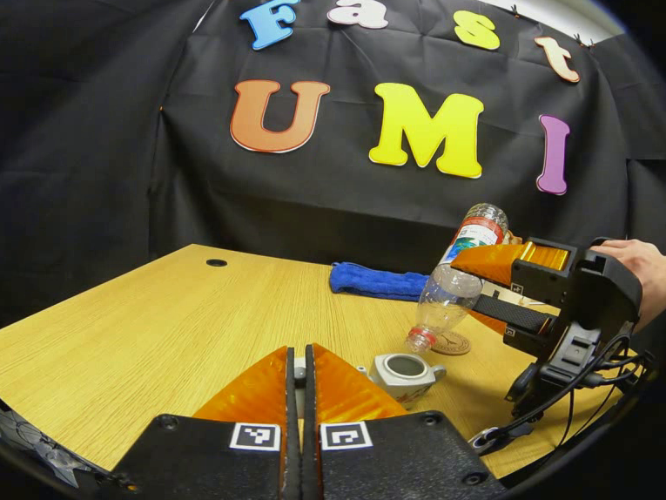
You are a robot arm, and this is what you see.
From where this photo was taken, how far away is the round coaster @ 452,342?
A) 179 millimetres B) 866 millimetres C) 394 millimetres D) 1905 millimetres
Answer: C
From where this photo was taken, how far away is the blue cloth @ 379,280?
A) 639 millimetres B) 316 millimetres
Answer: A
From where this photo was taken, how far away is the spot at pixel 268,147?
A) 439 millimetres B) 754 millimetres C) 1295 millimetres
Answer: B
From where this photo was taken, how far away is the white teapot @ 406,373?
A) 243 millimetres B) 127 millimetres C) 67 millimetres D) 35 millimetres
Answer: A
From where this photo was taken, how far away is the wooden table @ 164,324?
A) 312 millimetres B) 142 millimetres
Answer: A
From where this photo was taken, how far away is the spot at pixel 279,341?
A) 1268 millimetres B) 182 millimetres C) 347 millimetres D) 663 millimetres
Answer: C
